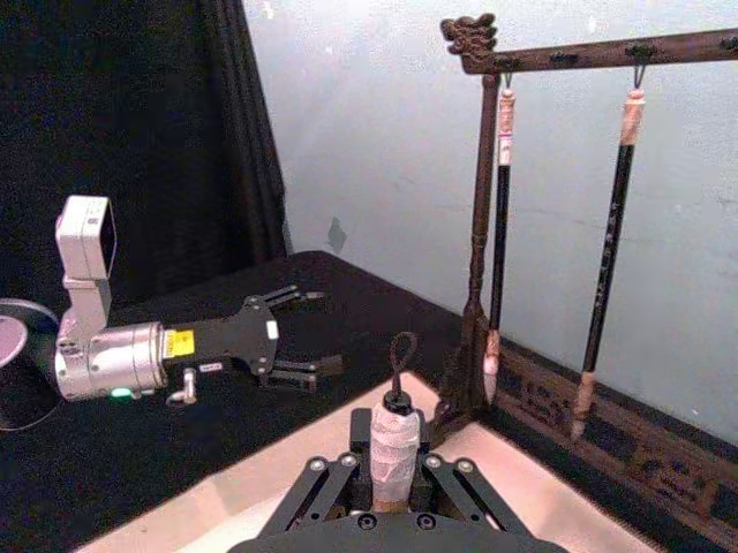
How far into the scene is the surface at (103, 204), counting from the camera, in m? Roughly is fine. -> Estimated at 0.29 m.
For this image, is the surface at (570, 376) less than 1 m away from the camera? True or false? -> True
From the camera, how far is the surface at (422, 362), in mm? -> I'd say 564 mm.
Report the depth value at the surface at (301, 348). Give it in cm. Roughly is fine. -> Looks like 62 cm.
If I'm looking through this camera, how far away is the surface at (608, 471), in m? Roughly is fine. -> The depth is 0.33 m.
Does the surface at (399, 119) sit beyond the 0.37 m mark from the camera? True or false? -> True
